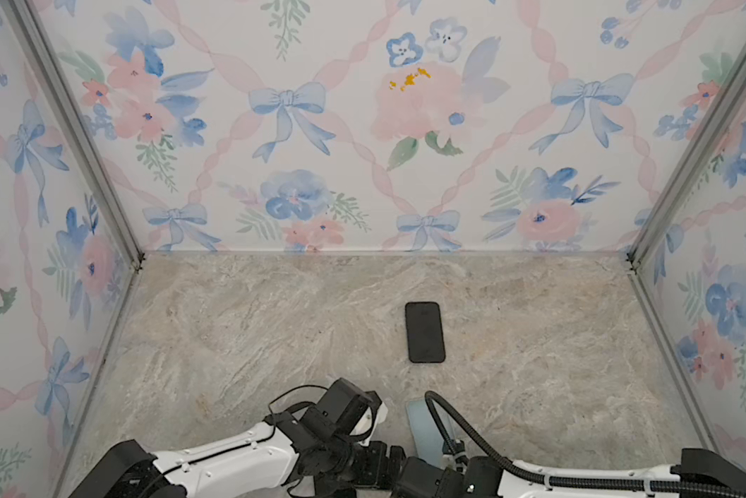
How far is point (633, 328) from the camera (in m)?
1.111
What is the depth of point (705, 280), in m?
1.044
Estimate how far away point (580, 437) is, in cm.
95.1
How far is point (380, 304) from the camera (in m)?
1.146
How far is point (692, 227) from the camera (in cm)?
109.1
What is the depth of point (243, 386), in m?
1.016
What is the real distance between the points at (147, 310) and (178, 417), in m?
0.283
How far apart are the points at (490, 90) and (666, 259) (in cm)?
58.4
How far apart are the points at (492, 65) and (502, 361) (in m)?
0.551
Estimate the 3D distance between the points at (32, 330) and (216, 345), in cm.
32.2
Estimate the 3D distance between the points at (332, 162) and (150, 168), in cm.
37.8
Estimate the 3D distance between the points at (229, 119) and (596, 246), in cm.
87.8
